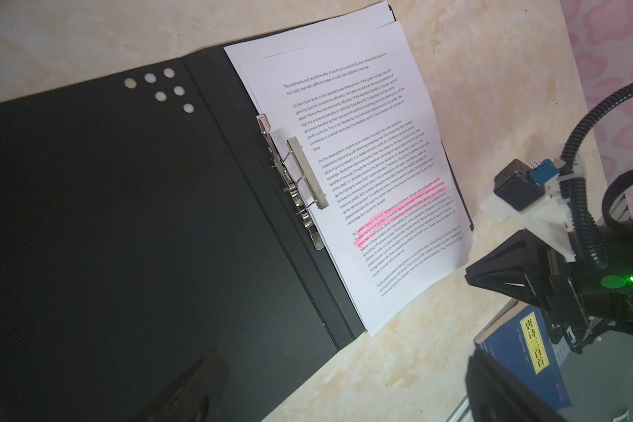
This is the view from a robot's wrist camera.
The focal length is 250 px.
Prompt: Relative to the gripper's current aim, how far over and up or down is the spine clip near x=303, y=176? Tell me briefly.
Response: That's 1.5 inches to the left and 0.6 inches up.

Prompt: Distance from the jaw tips to the spine clip near x=303, y=176 along the approach axis? Tell me briefly.
Response: It's 7.0 inches.

